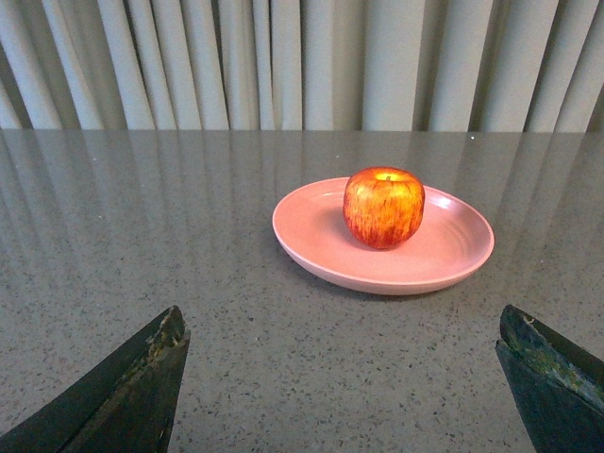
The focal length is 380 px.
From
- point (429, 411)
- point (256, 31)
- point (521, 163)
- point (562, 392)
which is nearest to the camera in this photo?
point (562, 392)

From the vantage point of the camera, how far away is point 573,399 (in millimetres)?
75

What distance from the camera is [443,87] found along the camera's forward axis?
2.230 ft

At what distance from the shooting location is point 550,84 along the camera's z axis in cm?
66.1

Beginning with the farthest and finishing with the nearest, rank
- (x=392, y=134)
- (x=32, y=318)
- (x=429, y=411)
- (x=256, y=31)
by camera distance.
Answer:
(x=392, y=134)
(x=256, y=31)
(x=32, y=318)
(x=429, y=411)

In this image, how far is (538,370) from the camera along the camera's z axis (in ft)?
0.27

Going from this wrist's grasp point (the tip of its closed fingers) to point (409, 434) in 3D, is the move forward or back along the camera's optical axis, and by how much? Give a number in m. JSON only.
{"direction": "forward", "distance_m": 0.088}

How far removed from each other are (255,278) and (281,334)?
67 millimetres

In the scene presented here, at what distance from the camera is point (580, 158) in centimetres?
58.9

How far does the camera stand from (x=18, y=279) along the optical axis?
0.30m

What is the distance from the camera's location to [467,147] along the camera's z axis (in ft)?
2.06

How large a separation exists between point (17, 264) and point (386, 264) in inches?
12.32

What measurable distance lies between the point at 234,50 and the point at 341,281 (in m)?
0.52

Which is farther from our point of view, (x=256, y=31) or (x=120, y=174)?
(x=256, y=31)

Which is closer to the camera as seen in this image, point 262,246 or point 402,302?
point 402,302

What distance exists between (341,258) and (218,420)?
6.60 inches

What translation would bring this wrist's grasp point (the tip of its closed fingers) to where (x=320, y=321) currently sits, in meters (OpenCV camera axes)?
(0.004, 0.041, 0.160)

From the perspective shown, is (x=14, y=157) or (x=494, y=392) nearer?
(x=494, y=392)

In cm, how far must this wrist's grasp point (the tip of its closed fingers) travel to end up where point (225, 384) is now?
14.2

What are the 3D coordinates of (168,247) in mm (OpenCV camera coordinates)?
(-122, 14, 345)

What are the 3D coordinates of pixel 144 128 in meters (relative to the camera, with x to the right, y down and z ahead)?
(-0.298, -0.196, 0.713)

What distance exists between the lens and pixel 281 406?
20.3 centimetres

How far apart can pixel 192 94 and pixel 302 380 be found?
1.981 feet

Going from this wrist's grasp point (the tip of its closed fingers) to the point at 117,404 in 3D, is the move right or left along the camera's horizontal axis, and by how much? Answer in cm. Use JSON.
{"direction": "left", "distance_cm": 4.2}

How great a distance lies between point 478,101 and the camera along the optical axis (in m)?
0.70

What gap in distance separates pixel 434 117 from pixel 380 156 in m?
0.21

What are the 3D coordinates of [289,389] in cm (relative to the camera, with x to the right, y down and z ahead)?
(-0.7, 8.9, 21.3)
